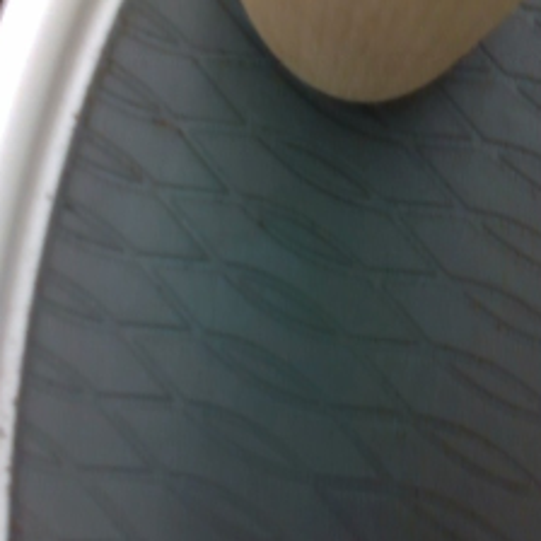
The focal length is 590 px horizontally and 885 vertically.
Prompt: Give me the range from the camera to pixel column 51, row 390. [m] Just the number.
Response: 0.119

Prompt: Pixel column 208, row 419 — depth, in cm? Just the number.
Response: 12.0

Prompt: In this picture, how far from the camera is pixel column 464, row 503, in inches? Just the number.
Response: 4.8

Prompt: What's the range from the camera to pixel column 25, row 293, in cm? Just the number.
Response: 11.8

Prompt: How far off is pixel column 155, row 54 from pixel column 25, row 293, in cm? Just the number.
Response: 4.1

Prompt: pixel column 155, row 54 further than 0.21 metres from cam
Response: no

